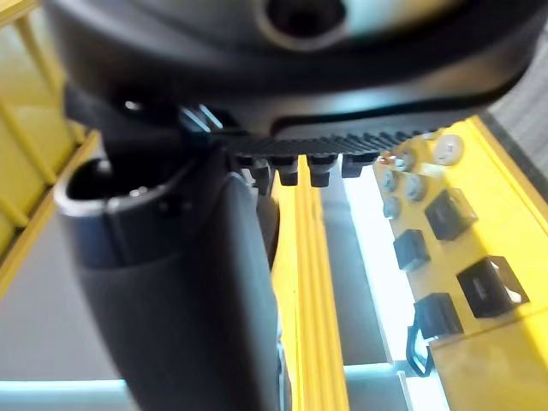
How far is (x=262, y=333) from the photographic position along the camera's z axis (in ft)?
0.24

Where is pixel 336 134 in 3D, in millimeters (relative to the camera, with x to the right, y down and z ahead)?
(15, -21, 71)

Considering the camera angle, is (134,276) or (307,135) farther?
(307,135)

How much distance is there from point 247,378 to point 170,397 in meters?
0.02

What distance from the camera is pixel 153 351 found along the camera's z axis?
0.176 ft

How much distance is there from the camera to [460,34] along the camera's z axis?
0.04m

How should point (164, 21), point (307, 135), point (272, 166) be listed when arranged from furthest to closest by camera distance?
point (272, 166) → point (307, 135) → point (164, 21)

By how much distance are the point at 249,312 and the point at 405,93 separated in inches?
2.49

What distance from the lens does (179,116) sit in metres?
0.06

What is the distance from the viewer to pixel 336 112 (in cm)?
6.0

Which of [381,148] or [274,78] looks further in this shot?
[381,148]

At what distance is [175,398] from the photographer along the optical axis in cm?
6.0

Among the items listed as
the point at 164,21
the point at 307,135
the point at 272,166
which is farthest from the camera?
the point at 272,166

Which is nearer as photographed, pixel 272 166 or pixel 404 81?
pixel 404 81

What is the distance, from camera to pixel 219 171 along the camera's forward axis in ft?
0.20

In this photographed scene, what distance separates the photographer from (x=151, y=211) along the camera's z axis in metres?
0.05

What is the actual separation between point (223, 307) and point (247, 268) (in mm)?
11

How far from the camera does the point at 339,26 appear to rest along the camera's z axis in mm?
45

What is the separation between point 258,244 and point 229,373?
0.03 meters

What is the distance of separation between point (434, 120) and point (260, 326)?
70 millimetres

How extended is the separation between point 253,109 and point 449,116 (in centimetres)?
4.5

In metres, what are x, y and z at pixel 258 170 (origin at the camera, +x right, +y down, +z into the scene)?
(-0.011, -0.019, 0.128)

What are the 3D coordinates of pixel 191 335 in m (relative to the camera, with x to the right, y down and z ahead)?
(-0.019, 0.026, 0.054)
